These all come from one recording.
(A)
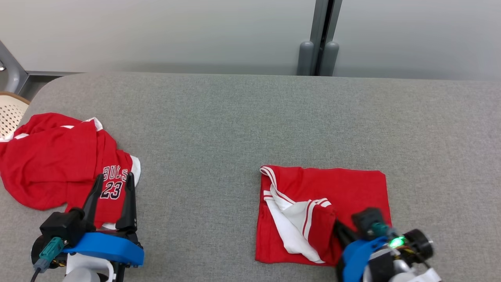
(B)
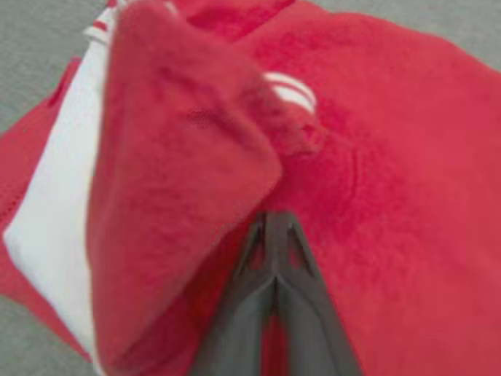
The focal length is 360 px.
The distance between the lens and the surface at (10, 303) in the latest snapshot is 12.5 cm.
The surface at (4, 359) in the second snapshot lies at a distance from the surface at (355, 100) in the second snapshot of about 15.4 cm.
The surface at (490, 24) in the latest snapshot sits 17.2 cm from the camera.
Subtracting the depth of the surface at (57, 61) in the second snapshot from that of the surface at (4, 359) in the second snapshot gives -5.0 cm.
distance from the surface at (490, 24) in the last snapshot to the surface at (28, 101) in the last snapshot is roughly 22.2 cm
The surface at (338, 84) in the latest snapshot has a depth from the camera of 14.4 cm.
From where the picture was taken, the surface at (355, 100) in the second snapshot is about 14.0 cm away.
